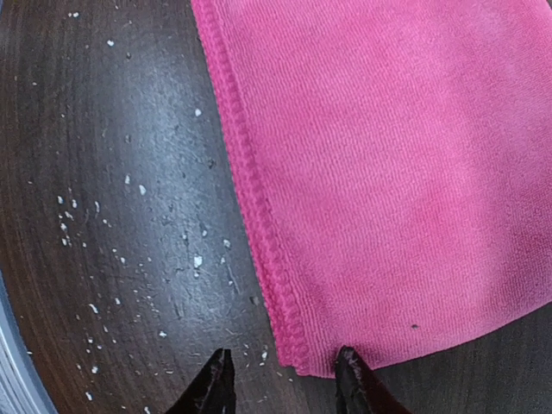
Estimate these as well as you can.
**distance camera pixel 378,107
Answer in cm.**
8.8 cm.

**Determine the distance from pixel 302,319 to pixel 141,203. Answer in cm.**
8.3 cm.

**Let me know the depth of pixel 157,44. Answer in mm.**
114 mm.

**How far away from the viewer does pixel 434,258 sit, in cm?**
8.7 cm.

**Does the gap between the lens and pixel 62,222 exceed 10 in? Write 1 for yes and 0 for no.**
0

